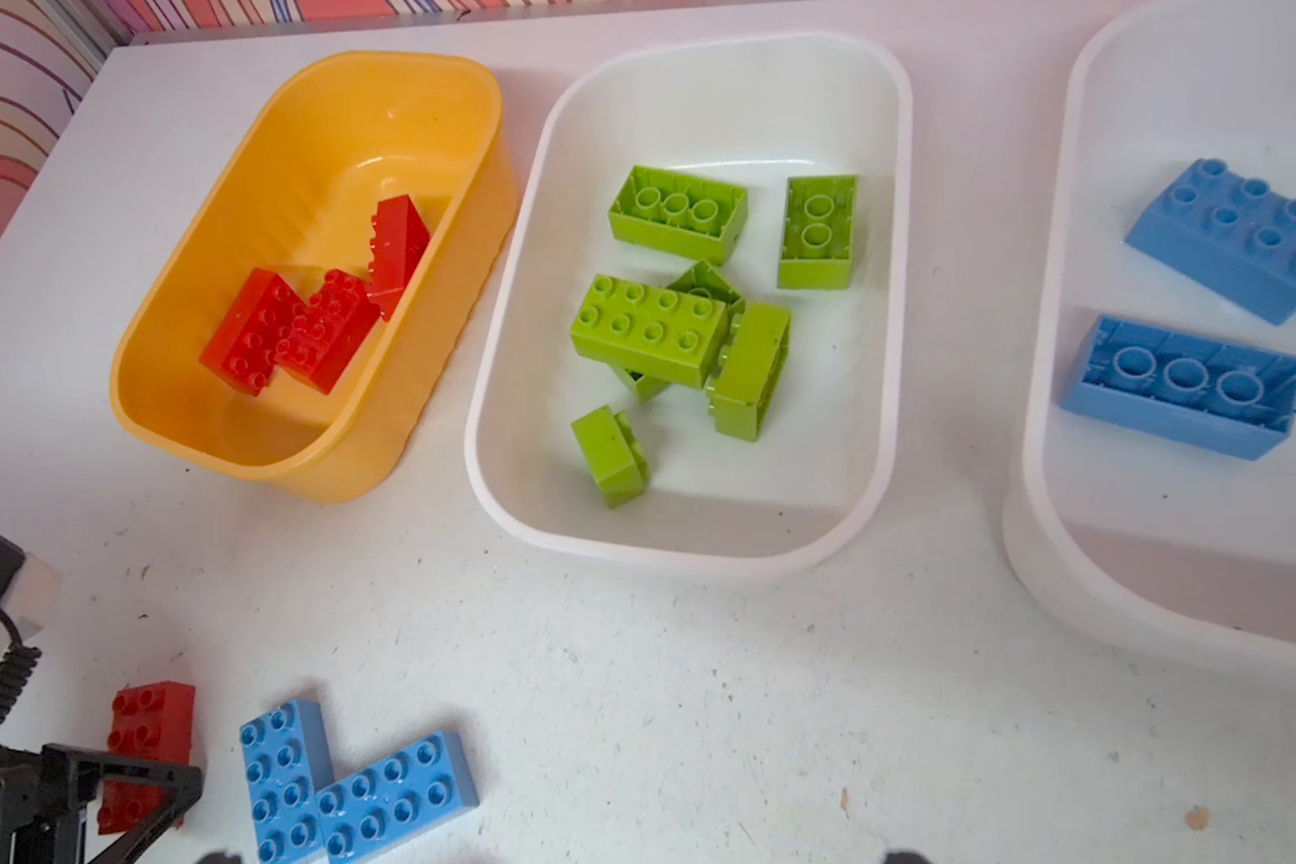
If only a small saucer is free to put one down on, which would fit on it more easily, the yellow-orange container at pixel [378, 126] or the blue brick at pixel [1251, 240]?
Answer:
The blue brick.
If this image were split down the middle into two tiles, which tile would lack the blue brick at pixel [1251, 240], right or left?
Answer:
Left.
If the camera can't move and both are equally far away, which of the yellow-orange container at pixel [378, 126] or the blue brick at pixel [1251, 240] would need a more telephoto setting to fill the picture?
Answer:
The blue brick.
